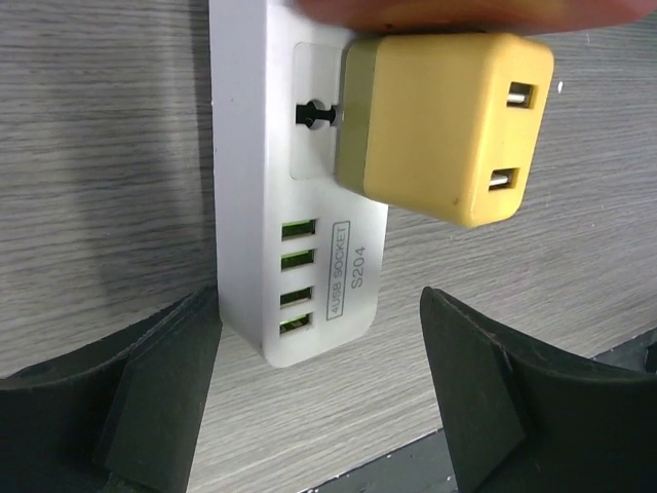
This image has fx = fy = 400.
<question>Estimate how far the spot at (270, 263) lies from the spot at (123, 227) in the physical scene. Report lengths in cm. Leave out the unit.</question>
<answer>5.7</answer>
<question>What's the distance between the spot at (454, 458) and the spot at (303, 102), in cm? Leave out the unit.</question>
<answer>10.5</answer>
<question>What's the range from the camera to the spot at (92, 324), in cm? Leave out the unit.</question>
<answer>13.5</answer>
<question>Which of these two is further from the camera: the spot at (270, 263), the spot at (123, 227)?</question>
<answer>spot at (123, 227)</answer>
